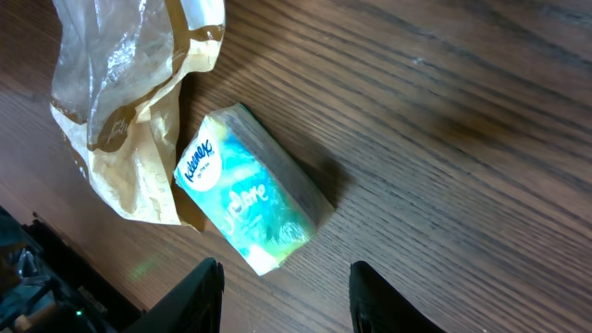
As shown by the wrist cam, the gripper reaches the bag at 136,42 in aim by moving up.
Relative to the end effector, the packet at 239,176 falls on the left.
The left-right offset of the bag at 136,42 with respect to the end effector is 5.4 cm to the left.
The photo places the bag at 136,42 at a depth of 10.3 cm.
